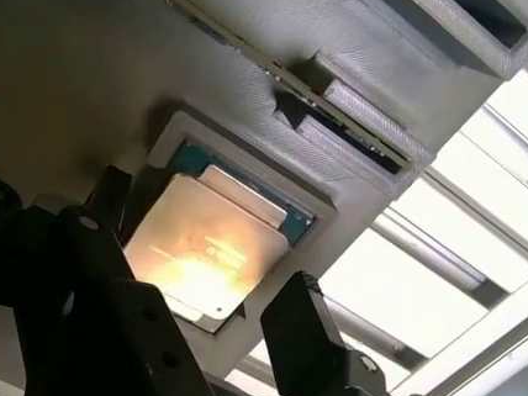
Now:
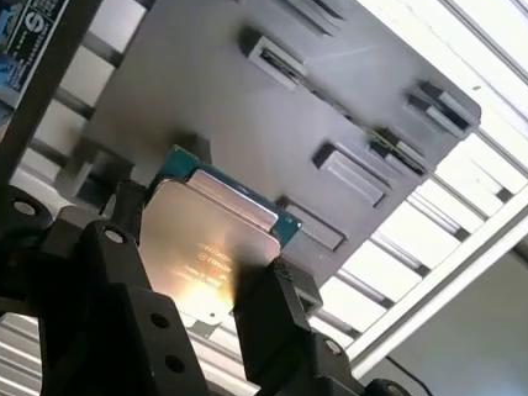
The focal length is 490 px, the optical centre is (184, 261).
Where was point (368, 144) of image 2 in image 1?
[271, 101]
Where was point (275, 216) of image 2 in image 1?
moved
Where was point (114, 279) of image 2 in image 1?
on the gripper
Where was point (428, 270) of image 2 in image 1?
[421, 359]
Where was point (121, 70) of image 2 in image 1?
out of view
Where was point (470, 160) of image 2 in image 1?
[513, 140]
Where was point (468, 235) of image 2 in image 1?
[501, 295]
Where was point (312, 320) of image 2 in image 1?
out of view
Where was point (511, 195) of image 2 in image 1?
out of view
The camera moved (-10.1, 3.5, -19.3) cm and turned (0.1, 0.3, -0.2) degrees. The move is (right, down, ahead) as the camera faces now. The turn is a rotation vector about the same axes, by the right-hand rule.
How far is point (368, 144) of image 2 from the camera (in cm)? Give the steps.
In image 1: (271, 101)
Lens distortion: small
With the camera's turn undone = (271, 101) rotated by (-0.1, -0.3, 0.2) degrees = (269, 102)
Parallax in x = 269 − 368 = -99 px
Pixels from centre = 269 − 184 = 85 px
Depth = (focal length × move right − pixels from centre × move ahead) ÷ parallax = (490 × (-10.1) − 85 × (-19.3)) ÷ (-99) = (-4949 − (-1640.5)) ÷ (-99) = -3308.5 ÷ (-99) = 33.4 cm
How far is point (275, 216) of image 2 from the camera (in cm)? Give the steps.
In image 1: it moved, so can't triangulate
Depth by eye ≈ 13.9 cm
